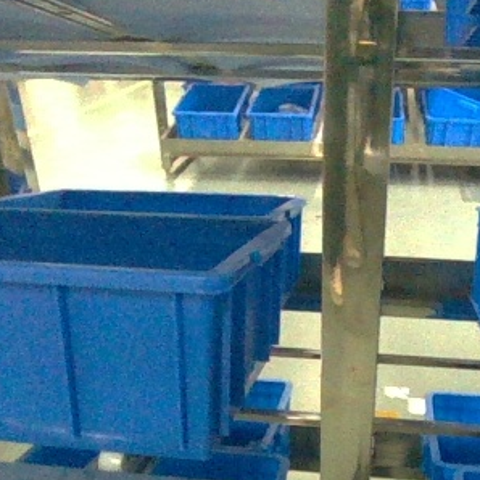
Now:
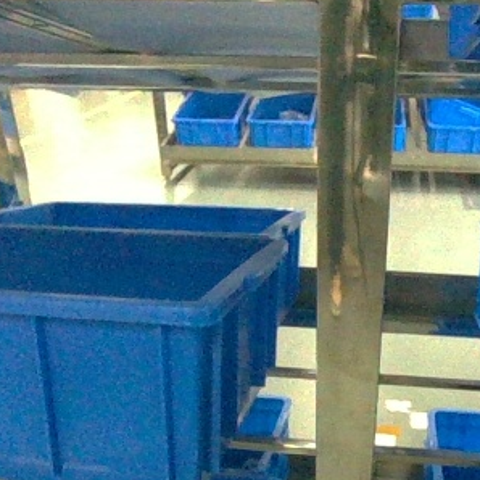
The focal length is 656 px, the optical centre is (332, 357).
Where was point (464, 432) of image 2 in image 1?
[461, 411]
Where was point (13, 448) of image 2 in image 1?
[35, 412]
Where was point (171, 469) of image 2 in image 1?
[184, 430]
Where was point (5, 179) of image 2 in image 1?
[14, 170]
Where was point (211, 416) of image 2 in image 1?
[221, 381]
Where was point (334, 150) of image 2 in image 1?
[338, 125]
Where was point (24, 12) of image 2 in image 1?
[52, 0]
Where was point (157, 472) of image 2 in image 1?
[170, 433]
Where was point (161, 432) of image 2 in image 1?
[175, 395]
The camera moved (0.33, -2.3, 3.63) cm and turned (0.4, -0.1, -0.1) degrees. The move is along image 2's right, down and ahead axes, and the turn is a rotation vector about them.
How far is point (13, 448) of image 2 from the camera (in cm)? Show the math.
Same point in image 1: (35, 412)
Lens distortion: small
Corrected for the turn = (35, 412) rotated by (-0.4, 0.1, 0.1) degrees = (36, 416)
Parallax in y = 416 - 448 = -32 px
Pixels from centre = 416 - 357 = 59 px
Depth = (focal length * move down - pixels from centre * move ahead) / parallax = (656 * (-2.3) - 59 * 3.63) / (-32) = (-1508.8 - 214.17) / (-32) = -1722.97 / (-32) = 53.8 cm
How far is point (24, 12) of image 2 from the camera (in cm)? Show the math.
Same point in image 1: (52, 0)
Lens distortion: too large to triangulate
Depth ≈ 39.0 cm
